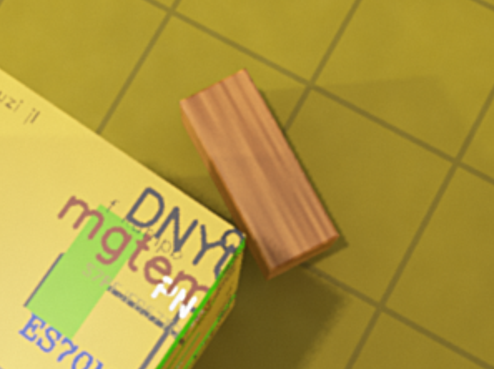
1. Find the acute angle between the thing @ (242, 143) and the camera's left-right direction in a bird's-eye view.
62°
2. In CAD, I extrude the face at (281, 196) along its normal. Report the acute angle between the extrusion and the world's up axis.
0°
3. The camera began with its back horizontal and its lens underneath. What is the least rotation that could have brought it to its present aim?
11°
